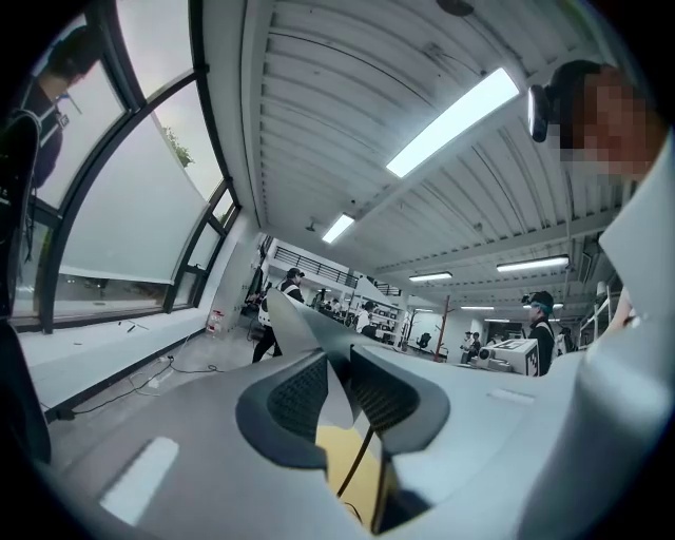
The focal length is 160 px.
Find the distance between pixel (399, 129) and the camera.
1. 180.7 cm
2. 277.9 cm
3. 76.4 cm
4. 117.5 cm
4

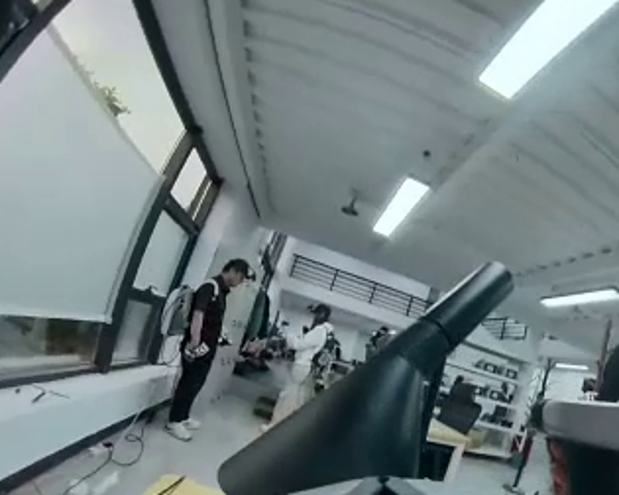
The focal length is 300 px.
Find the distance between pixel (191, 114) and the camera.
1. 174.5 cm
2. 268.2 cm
2

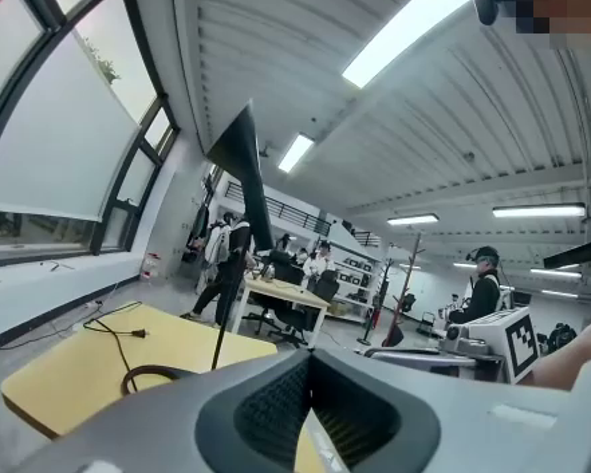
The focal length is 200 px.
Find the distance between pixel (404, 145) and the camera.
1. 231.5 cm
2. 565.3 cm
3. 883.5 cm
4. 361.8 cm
1

